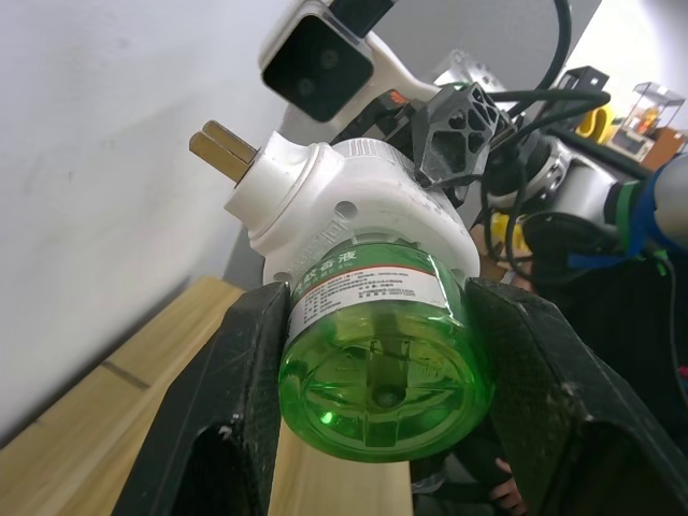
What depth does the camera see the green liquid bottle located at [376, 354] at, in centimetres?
Roughly 7.9 centimetres.
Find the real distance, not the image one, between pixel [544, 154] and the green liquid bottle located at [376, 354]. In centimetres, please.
roughly 27.1 centimetres
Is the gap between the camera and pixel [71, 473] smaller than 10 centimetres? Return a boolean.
False
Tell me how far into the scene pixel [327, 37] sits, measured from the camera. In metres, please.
Pixel [327, 37] sits about 0.163 metres away.
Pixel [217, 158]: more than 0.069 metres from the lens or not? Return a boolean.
True
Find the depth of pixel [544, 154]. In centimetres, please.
Maybe 29.6 centimetres.
